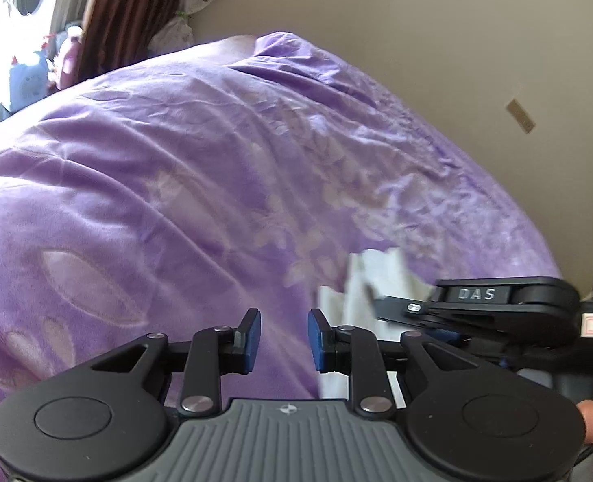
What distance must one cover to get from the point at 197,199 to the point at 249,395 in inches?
5.62

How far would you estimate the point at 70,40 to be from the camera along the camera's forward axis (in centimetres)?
87.0

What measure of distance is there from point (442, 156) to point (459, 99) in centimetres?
98.8

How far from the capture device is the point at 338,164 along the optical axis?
0.393 m

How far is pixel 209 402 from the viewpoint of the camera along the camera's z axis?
6.0cm

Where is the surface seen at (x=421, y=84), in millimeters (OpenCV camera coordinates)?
(736, -915, 1500)

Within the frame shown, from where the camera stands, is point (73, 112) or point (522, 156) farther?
point (522, 156)

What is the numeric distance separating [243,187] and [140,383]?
216 millimetres

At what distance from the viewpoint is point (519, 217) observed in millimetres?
945

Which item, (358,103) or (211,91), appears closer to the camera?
(211,91)

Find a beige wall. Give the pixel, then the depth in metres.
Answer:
(408,32), 1.330 metres

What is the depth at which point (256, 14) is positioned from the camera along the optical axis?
1393 millimetres

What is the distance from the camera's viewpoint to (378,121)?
23.95 inches

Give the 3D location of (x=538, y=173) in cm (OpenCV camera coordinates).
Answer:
(169.1, -47.3, 158.3)

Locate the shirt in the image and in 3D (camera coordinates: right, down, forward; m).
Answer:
(371, 276), at (0.077, 0.036, 0.301)

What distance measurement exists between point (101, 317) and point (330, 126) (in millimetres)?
395

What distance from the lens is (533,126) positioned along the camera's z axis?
4.673ft

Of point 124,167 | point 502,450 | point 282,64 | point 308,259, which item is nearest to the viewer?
point 502,450

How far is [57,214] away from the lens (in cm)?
13.3
